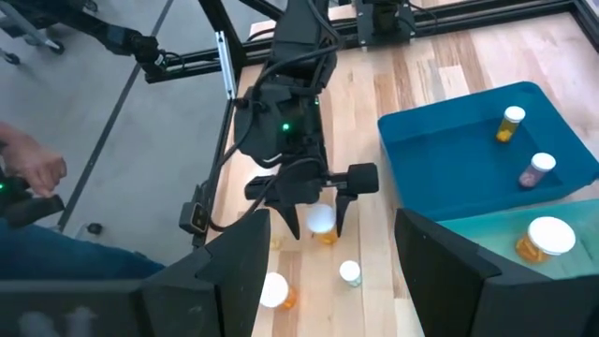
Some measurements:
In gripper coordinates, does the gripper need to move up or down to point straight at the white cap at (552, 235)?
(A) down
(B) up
(A) down
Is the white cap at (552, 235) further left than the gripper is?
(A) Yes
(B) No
(B) No
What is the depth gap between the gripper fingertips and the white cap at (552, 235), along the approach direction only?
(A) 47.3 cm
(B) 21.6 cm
(B) 21.6 cm
